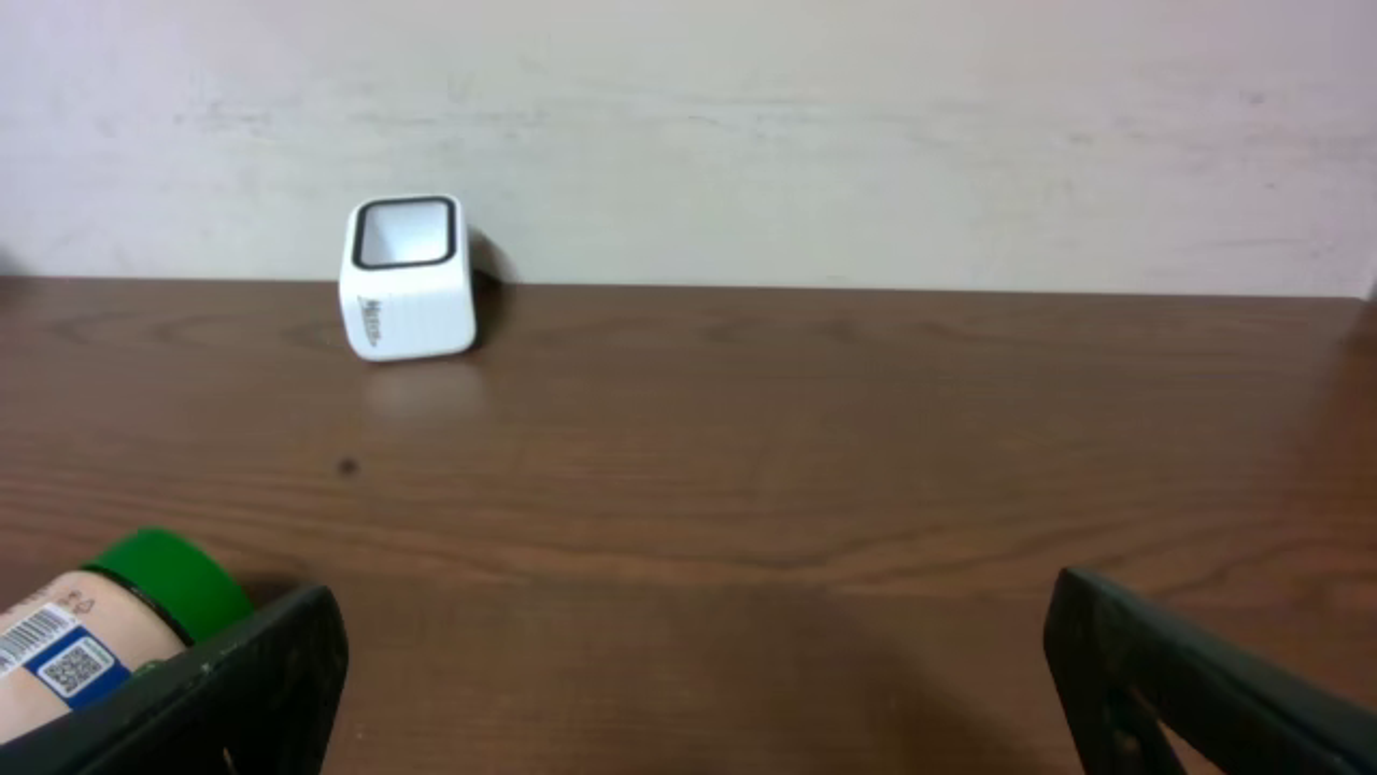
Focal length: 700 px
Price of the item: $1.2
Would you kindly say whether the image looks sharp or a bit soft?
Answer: A bit soft
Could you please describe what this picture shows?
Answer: A brown wood-grain surface against a pale wall holds a white, rounded, box-like object and a green-lidded container lying on its side, with two dark gripper fingers in the foreground.
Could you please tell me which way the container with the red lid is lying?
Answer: Its lid is green, not red.
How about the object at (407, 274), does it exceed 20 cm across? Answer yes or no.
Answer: no
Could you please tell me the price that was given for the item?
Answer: $1.2
